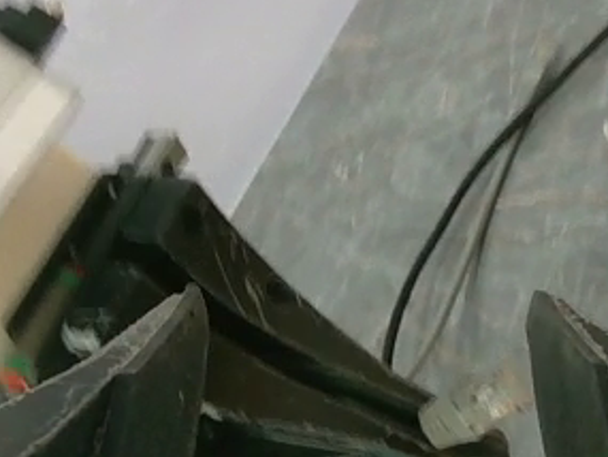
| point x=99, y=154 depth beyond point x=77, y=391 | 27 inches |
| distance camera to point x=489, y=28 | 22 inches |
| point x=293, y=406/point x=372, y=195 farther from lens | Point x=372, y=195 |
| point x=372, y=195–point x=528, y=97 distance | 5 inches |
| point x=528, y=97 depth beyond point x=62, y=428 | 16 inches |
